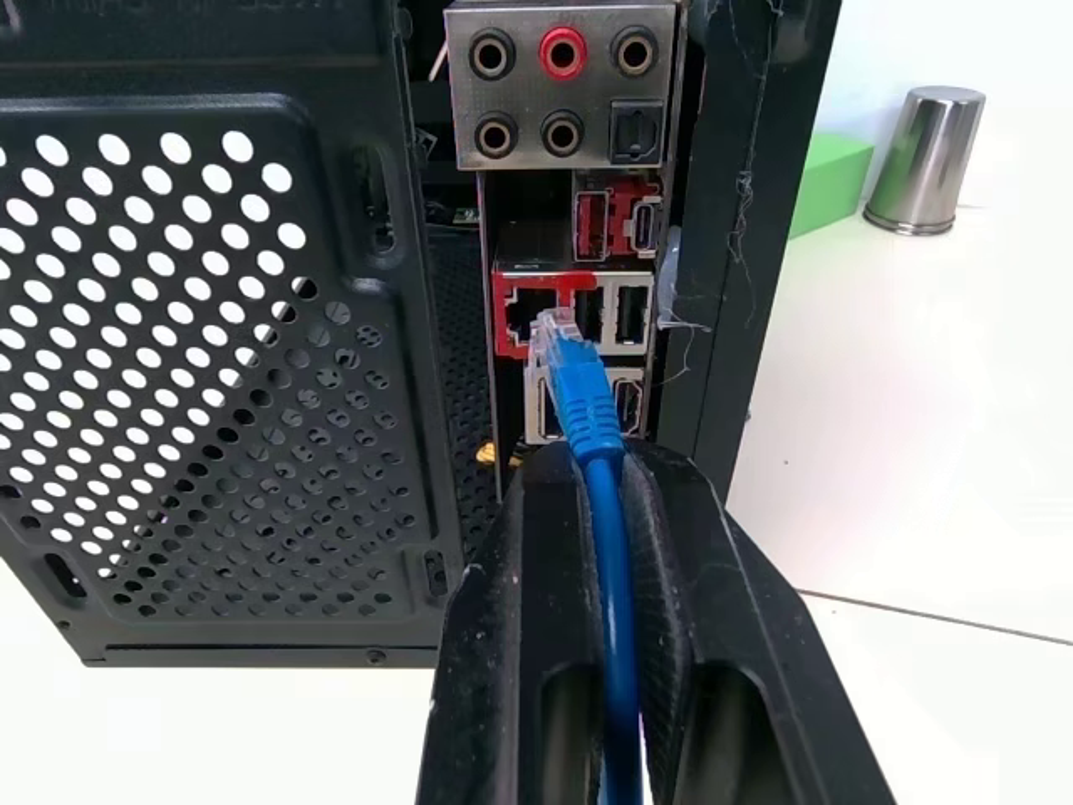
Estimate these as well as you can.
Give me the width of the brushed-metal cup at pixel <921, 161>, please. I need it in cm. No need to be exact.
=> Around 5 centimetres across.
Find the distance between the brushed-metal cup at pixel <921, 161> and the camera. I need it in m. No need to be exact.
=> The depth is 0.44 metres.
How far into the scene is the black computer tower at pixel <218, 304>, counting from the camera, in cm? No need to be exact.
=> Close to 13 centimetres.
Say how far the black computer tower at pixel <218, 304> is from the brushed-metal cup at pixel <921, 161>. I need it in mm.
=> Straight line: 471 millimetres.
